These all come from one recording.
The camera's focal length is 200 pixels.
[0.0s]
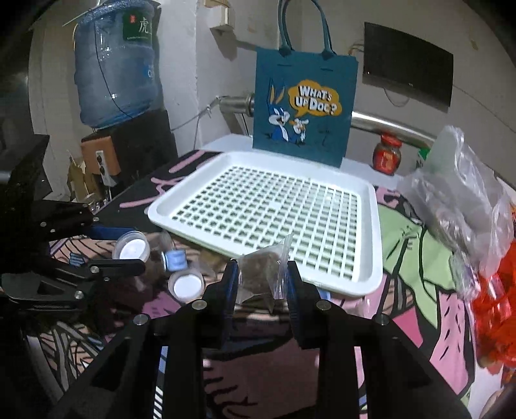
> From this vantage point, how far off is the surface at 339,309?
7.2 centimetres
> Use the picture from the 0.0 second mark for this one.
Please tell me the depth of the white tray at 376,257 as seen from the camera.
19.8 centimetres
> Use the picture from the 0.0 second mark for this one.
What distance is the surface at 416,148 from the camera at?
43.9 centimetres
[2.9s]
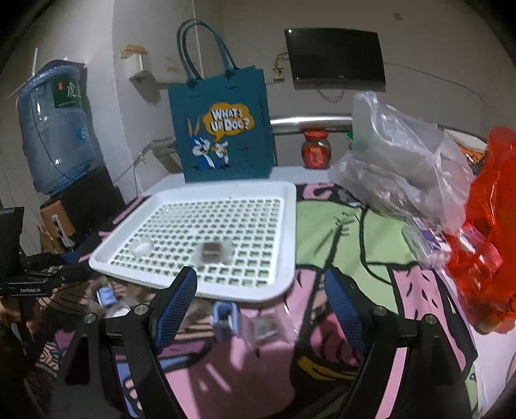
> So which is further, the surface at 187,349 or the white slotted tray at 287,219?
the white slotted tray at 287,219
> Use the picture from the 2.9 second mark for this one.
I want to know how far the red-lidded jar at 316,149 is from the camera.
48.3 centimetres
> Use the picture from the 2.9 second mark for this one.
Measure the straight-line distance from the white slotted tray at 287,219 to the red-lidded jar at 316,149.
30.5 centimetres
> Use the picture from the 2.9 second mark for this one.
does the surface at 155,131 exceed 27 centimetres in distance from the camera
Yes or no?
yes
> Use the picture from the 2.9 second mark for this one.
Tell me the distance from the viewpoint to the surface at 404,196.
25.0 centimetres
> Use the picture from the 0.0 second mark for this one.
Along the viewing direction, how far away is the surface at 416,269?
21.5 centimetres
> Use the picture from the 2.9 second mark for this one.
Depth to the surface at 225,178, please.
53.6 centimetres
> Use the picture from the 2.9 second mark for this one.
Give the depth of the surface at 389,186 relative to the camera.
27.6 centimetres
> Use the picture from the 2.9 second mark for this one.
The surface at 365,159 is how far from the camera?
32.8 centimetres
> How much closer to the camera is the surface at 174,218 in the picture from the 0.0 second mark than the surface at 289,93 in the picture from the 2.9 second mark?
106.1 centimetres
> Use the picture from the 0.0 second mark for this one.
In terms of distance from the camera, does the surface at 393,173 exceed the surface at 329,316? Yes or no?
yes
